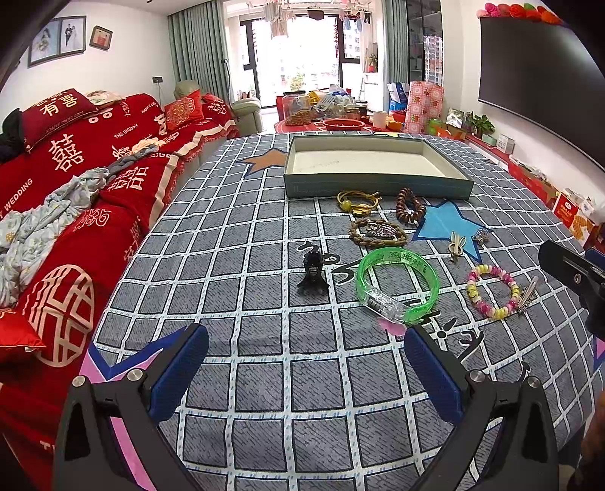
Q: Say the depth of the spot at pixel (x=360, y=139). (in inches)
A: 17.3 inches
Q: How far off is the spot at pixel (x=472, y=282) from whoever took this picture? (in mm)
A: 179 millimeters
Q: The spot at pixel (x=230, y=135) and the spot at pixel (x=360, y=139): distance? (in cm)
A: 215.0 centimeters
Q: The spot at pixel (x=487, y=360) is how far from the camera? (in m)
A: 0.130 meters
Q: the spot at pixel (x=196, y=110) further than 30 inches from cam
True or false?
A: true
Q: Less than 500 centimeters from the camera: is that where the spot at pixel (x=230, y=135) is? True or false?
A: true
